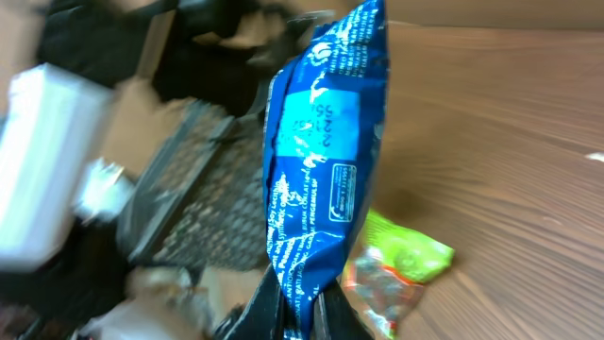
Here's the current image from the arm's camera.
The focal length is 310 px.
**Quick one: depth of the surface at (x=82, y=129)?**
238 millimetres

**Tell me the distance between the camera and the surface at (x=391, y=81).**
662 millimetres

**Based on this photo, what's the distance between the surface at (x=82, y=129) and the surface at (x=251, y=28)?**
165 millimetres

**Need to know the nearer one: the surface at (x=435, y=76) or the surface at (x=405, y=325).**
The surface at (x=405, y=325)

**What is the distance between the camera and the surface at (x=332, y=168)?**
75 millimetres

**Give me the direct distance from the surface at (x=332, y=168) to the surface at (x=435, y=76).**
591 millimetres

**Need depth of the surface at (x=38, y=105) from the camera.**
218 millimetres

